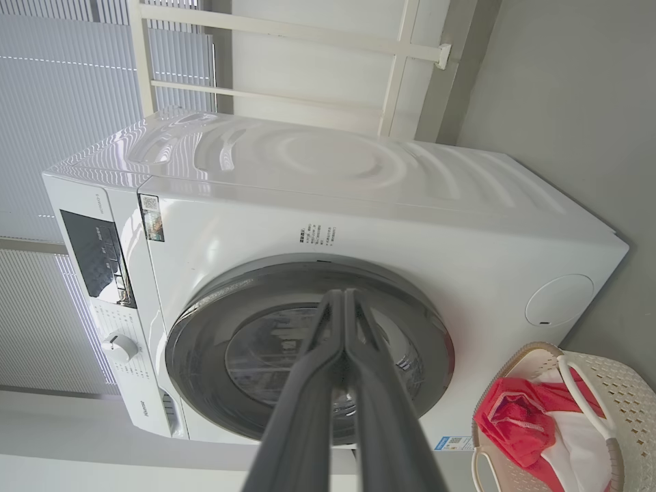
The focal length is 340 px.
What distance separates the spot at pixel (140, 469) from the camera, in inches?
~71.0 inches
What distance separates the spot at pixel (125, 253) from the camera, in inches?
~19.3 inches
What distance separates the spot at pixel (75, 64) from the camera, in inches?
~50.8 inches
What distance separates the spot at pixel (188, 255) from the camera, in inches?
~19.1 inches
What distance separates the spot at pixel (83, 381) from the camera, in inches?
~82.0 inches
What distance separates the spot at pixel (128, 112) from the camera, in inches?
~53.0 inches
